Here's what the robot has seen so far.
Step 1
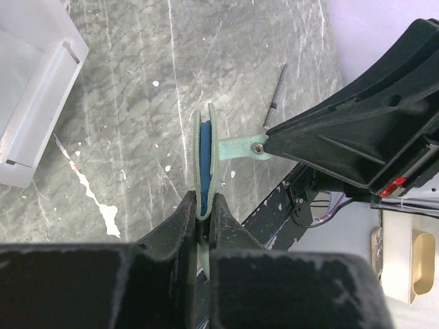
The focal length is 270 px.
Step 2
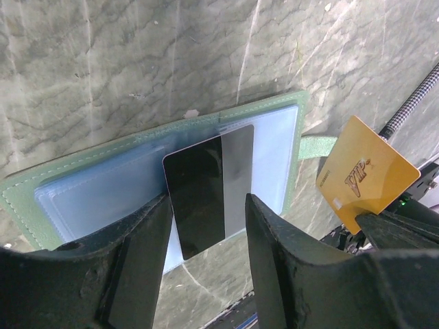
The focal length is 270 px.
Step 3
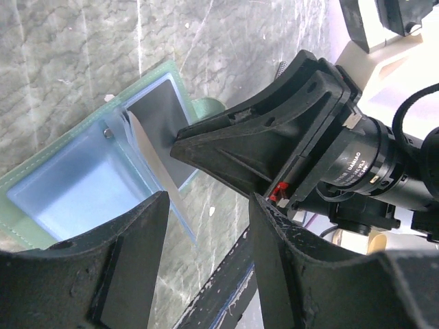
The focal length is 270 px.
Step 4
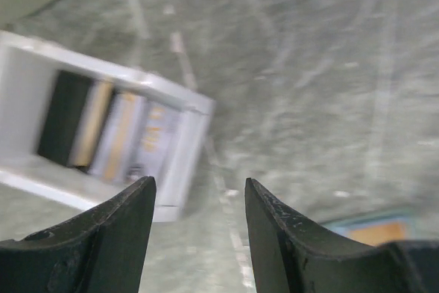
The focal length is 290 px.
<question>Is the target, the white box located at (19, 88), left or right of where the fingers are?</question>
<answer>Left.</answer>
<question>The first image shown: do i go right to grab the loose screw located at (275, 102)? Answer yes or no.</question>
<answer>Yes.</answer>
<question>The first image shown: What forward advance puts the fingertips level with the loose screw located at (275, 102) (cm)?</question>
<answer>27.7 centimetres.</answer>
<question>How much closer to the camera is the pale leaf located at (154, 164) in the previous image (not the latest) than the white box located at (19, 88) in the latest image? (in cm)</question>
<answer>4.4 centimetres.</answer>
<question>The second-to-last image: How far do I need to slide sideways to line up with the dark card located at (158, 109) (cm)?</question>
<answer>5.0 centimetres left.</answer>
